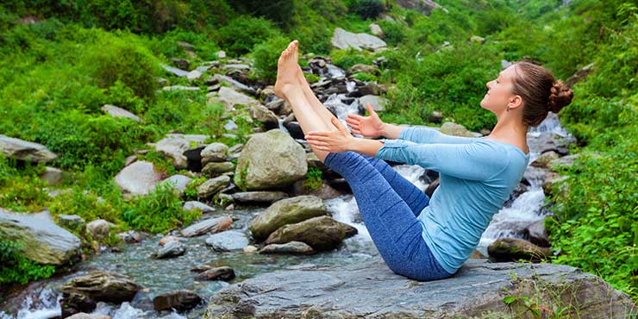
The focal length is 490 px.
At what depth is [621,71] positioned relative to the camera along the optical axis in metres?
9.52

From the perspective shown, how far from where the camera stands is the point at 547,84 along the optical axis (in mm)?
2793

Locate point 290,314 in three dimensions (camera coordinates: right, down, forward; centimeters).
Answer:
(-16, 86, 274)

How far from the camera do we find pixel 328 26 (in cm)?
3431

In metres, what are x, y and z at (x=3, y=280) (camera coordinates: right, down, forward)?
(-3.93, 1.51, 6.14)

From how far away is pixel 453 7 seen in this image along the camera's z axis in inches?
2048

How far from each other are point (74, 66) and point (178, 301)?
10843 millimetres

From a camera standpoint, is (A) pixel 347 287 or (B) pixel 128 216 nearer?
(A) pixel 347 287

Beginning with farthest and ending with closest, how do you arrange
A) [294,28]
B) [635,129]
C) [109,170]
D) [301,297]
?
[294,28]
[109,170]
[635,129]
[301,297]

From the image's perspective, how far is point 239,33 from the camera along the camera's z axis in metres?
24.5

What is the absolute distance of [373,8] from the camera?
40.7m

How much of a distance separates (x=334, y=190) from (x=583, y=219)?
234 inches

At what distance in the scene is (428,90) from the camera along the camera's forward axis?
1706cm

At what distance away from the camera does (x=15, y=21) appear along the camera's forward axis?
1686 centimetres

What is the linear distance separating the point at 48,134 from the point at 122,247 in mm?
3717

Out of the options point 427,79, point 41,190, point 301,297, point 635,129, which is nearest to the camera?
point 301,297

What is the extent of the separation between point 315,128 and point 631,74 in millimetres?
9557

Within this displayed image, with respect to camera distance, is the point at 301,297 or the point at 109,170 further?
the point at 109,170

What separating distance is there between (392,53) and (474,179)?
20.0 m

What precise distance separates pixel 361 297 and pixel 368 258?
4.79m

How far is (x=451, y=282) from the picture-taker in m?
2.90

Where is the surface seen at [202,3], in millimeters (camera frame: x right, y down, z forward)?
(-6010, -8051, 25359)

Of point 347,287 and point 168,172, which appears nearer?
point 347,287
